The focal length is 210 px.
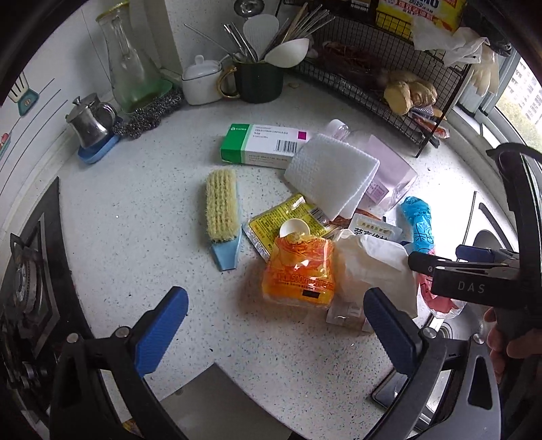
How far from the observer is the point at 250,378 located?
0.164 meters

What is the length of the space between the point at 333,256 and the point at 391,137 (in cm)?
26.2

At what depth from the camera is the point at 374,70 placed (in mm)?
272

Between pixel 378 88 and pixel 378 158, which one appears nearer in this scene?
pixel 378 158

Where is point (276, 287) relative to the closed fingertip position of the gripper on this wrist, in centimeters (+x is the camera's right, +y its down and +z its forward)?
(0.2, 0.9, 1.8)

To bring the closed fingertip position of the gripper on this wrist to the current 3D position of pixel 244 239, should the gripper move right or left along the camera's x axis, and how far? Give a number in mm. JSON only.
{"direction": "left", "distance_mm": 32}

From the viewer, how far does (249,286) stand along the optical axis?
0.201 metres

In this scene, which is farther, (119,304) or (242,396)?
(119,304)

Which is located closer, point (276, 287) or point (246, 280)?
point (276, 287)

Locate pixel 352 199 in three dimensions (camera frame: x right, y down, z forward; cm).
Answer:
(7.8, -2.9, 19.3)

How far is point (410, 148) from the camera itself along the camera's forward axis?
28.1 centimetres

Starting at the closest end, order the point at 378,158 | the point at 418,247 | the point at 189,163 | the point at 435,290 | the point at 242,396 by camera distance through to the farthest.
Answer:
1. the point at 435,290
2. the point at 242,396
3. the point at 418,247
4. the point at 378,158
5. the point at 189,163

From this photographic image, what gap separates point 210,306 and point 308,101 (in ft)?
1.166

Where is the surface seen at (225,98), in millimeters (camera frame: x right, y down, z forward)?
(-90, -243, 322)

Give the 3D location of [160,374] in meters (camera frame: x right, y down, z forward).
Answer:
(-0.124, 0.159, 0.158)

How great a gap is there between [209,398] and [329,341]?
0.465 feet

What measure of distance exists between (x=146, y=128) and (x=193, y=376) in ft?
1.248

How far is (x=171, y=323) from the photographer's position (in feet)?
0.275

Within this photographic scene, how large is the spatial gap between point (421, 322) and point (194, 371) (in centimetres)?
25.9

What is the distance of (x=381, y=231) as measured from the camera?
0.207 m

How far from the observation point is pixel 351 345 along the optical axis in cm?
17.6

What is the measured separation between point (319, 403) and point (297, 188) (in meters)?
0.243

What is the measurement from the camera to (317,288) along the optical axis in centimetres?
14.4

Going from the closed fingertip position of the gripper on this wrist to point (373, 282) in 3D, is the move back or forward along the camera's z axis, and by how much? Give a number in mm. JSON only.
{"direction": "forward", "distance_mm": 22}

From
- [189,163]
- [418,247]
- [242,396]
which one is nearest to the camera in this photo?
[242,396]

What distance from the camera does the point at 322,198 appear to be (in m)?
0.213

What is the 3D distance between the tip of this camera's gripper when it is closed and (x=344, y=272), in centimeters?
6.6
